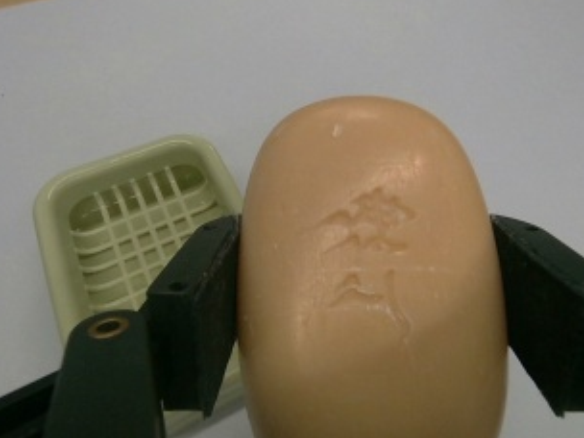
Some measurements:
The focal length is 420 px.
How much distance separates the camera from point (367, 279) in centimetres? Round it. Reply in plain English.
In camera coordinates, point (367, 279) has a depth of 7 cm.
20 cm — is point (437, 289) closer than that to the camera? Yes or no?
yes
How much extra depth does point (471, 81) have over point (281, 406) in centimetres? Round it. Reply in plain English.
In this image, point (471, 81) is behind point (281, 406) by roughly 21 cm.
